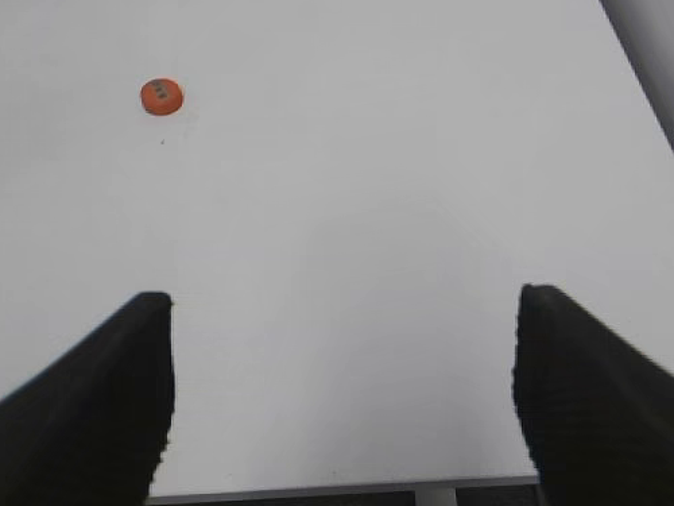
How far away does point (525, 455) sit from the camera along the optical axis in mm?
350

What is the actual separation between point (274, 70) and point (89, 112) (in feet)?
0.460

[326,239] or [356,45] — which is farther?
[356,45]

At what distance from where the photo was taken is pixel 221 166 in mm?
457

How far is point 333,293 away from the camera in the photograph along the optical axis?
1.319 feet

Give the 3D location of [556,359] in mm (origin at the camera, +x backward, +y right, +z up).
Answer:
(-101, 33, -16)

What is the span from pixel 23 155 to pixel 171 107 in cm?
10.6

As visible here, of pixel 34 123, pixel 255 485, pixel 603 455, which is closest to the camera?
pixel 603 455

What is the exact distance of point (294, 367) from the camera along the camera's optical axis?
0.377 metres

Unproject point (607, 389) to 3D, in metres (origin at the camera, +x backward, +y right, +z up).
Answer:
(-0.086, 0.034, -0.017)

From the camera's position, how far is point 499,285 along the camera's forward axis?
402 mm

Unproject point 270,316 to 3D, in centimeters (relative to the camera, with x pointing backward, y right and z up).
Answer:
(-39.5, -3.9, -3.7)

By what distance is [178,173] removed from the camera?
45.5cm

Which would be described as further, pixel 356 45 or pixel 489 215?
pixel 356 45

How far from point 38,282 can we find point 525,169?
0.321 m

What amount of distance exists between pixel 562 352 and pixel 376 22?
485mm

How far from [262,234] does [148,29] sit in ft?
0.759

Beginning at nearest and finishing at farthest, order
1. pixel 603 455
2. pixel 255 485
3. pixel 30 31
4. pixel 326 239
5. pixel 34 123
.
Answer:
pixel 603 455 < pixel 255 485 < pixel 326 239 < pixel 34 123 < pixel 30 31

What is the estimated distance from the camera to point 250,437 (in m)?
0.358

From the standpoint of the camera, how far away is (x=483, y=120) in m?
0.475

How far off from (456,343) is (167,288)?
17.5cm

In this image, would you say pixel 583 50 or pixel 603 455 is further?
pixel 583 50

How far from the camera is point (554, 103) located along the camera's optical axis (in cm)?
48.2
